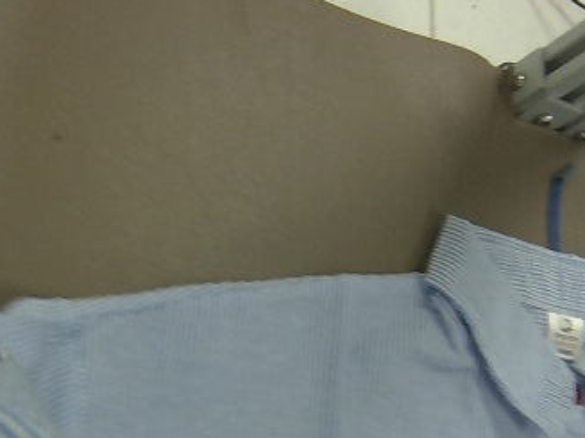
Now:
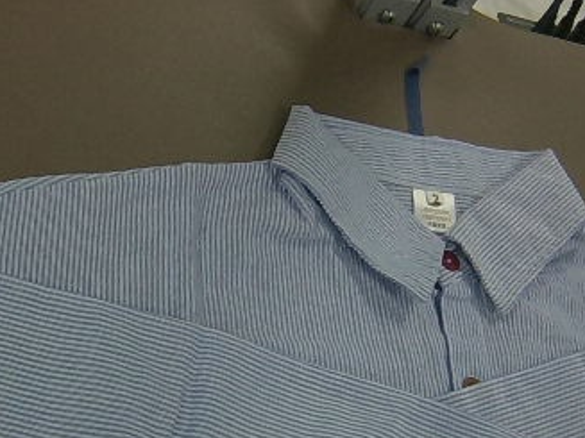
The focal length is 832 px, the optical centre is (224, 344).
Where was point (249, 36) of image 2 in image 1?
[409, 127]
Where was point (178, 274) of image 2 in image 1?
[328, 400]
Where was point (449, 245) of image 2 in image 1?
[577, 377]
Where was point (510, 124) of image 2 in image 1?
out of view
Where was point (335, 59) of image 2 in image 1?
[487, 160]
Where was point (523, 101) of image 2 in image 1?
out of view
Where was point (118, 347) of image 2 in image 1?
out of view
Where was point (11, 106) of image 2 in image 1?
[178, 197]
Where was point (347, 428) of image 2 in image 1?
out of view
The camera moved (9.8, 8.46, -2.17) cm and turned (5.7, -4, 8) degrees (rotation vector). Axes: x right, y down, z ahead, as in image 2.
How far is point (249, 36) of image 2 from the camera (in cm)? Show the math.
Same point in image 1: (409, 127)
Lens distortion: small
Without the rotation = (409, 127) rotated by (-5.7, 4, -8) degrees = (440, 183)
Shift in x = 440 − 249 = 191 px
Pixels from centre = 440 − 224 = 216 px
Depth = (focal length × move right − pixels from centre × move ahead) / shift = (832 × 9.8 − 216 × (-2.17)) / 191 = (8153.6 − (-468.72)) / 191 = 8622.32 / 191 = 45.1 cm
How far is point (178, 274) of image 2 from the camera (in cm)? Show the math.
Same point in image 1: (328, 400)
Lens distortion: small
Without the rotation = (328, 400) rotated by (-5.7, 4, -8) degrees = (402, 465)
Shift in x = 402 − 178 = 224 px
Pixels from centre = 402 − 224 = 178 px
Depth = (focal length × move right − pixels from centre × move ahead) / shift = (832 × 9.8 − 178 × (-2.17)) / 224 = (8153.6 − (-386.26)) / 224 = 8539.86 / 224 = 38.1 cm
